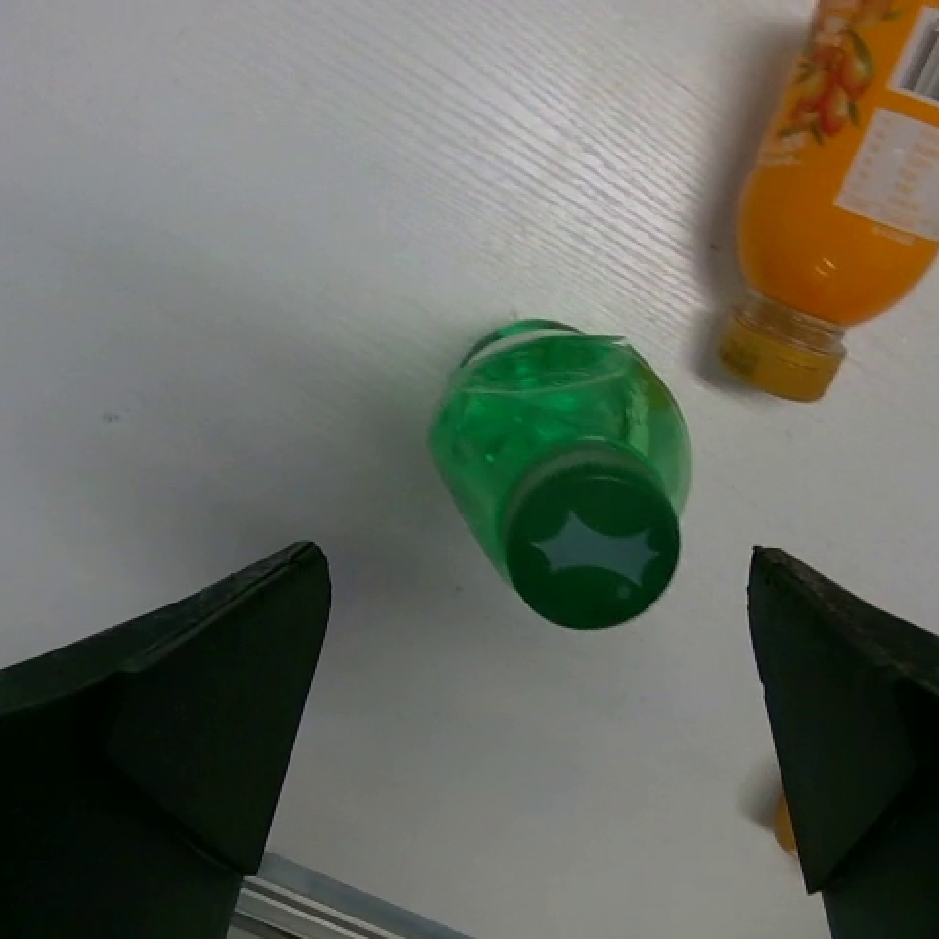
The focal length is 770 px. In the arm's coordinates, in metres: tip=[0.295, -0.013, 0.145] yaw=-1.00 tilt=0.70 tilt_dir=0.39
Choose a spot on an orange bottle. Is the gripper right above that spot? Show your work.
Orange bottle: pixel (904, 89)
Spot straight below the gripper: (534, 563)
Error right in the image ≈ 0.101 m
Error up in the image ≈ 0.104 m
Image right, in the arm's axes = (cos(yaw), sin(yaw)) = (cos(-1.00), sin(-1.00)) = (0.540, -0.841)
Image up, in the arm's axes = (-sin(yaw), cos(yaw)) = (0.841, 0.540)
Move = error right * image right + error up * image up = 0.101 * (0.540, -0.841) + 0.104 * (0.841, 0.540) = (0.142, -0.029) m
New position = tip + move = (0.295, -0.013) + (0.142, -0.029) = (0.437, -0.042) m
Distance to move = sqrt(0.142^2 + (-0.029)^2) = 0.145 m
Lined up (within 0.02 m)? 0.145 >= 0.02, so no
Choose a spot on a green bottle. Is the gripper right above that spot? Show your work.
Green bottle: pixel (558, 439)
Spot straight below the gripper: (534, 563)
Error right in the image ≈ 0.003 m
Error up in the image ≈ 0.025 m
Image right, in the arm's axes = (cos(yaw), sin(yaw)) = (cos(-1.00), sin(-1.00)) = (0.540, -0.841)
Image up, in the arm's axes = (-sin(yaw), cos(yaw)) = (0.841, 0.540)
Move = error right * image right + error up * image up = 0.003 * (0.540, -0.841) + 0.025 * (0.841, 0.540) = (0.023, 0.011) m
New position = tip + move = (0.295, -0.013) + (0.023, 0.011) = (0.318, -0.002) m
Distance to move = sqrt(0.023^2 + 0.011^2) = 0.025 m
Lined up (within 0.02 m)? 0.025 >= 0.02, so no
